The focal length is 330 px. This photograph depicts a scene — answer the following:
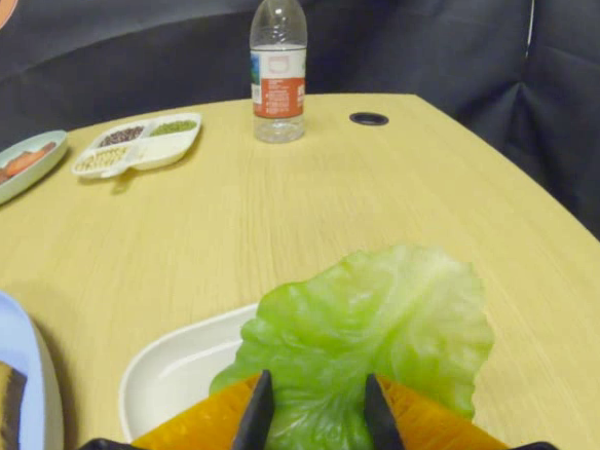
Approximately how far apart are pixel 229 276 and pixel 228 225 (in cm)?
6.5

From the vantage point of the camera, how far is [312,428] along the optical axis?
11.0cm

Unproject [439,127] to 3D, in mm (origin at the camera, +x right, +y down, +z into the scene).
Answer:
(205, -172, 449)

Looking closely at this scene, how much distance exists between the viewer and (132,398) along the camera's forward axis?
13.4 centimetres

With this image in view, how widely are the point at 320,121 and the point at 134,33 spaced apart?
19.15 inches

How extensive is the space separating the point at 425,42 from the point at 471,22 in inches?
5.55

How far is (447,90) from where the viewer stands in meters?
0.692

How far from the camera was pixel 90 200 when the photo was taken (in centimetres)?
32.0

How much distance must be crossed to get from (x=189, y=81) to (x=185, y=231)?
52.0 cm

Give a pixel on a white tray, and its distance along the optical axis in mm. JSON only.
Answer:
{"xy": [169, 376], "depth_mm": 149}

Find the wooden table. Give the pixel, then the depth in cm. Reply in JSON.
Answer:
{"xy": [324, 195], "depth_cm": 30.3}

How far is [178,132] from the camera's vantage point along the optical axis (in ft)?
1.357

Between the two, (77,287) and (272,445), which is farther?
(77,287)

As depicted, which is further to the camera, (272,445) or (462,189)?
(462,189)

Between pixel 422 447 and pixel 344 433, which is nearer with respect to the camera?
pixel 422 447

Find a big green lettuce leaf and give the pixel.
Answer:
[360, 350]

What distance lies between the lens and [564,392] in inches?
4.63

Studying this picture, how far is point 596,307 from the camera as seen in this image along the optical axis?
16.7cm

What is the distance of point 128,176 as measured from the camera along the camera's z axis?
35.6cm

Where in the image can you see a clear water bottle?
[279, 63]

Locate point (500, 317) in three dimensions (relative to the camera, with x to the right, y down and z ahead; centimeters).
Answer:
(12.7, 6.7, 17.5)
